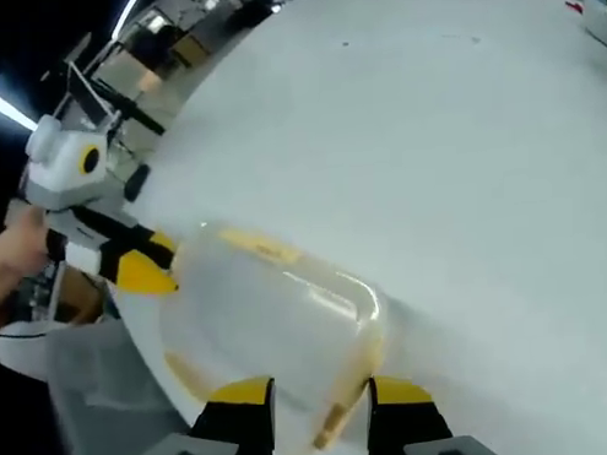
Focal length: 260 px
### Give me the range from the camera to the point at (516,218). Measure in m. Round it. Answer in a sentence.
The z-distance from the camera to the point at (516,218) is 0.15 m.

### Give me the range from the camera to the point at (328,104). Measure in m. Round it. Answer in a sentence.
The z-distance from the camera to the point at (328,104) is 0.31 m.

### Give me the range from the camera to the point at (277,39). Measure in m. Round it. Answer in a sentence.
The z-distance from the camera to the point at (277,39) is 0.53 m.

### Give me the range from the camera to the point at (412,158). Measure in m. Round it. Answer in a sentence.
The z-distance from the camera to the point at (412,158) is 0.22 m.

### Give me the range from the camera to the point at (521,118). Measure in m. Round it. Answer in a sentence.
The z-distance from the camera to the point at (521,118) is 0.17 m.

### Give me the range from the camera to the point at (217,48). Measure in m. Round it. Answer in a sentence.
The z-distance from the camera to the point at (217,48) is 3.55 m.

